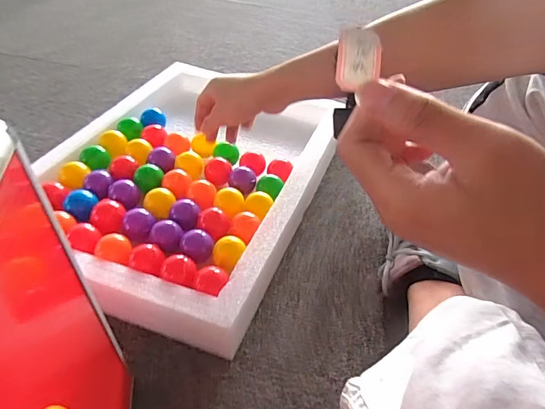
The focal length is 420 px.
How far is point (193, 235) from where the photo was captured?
1.541 feet

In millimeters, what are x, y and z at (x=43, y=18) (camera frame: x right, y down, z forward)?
(-526, -432, 1001)

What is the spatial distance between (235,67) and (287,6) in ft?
1.355

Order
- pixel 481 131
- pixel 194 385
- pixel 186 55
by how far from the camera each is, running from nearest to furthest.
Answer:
pixel 481 131 → pixel 194 385 → pixel 186 55

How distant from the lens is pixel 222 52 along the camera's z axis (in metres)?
0.927

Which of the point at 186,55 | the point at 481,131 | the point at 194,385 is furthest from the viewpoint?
the point at 186,55

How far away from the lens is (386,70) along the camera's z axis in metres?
0.342

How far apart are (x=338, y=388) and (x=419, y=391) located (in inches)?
6.33

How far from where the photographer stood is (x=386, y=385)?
33.3 centimetres

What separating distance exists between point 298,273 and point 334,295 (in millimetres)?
52

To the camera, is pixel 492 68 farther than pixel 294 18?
No

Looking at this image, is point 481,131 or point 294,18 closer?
point 481,131

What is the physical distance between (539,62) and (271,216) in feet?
1.009

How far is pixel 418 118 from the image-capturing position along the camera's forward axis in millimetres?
161

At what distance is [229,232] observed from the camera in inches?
18.90

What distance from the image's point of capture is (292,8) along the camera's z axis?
1.174 m

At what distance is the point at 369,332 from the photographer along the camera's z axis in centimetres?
45.6

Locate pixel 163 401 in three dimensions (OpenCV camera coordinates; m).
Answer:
(-0.100, 0.184, 0.408)

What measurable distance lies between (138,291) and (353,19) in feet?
3.380

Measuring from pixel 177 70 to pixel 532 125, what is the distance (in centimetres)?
56.3

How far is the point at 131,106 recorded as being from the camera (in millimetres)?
659

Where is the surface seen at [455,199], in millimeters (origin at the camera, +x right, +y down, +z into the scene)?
(74, -2, 161)

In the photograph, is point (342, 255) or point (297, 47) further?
point (297, 47)
